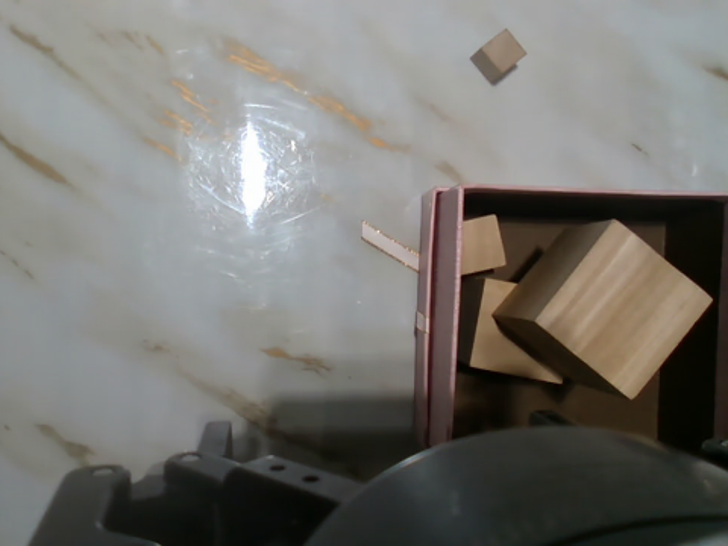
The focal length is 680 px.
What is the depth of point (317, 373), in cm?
42.6
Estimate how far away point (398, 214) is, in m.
0.425
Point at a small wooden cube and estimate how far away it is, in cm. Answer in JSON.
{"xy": [602, 310], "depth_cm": 31.0}
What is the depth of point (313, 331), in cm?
42.6
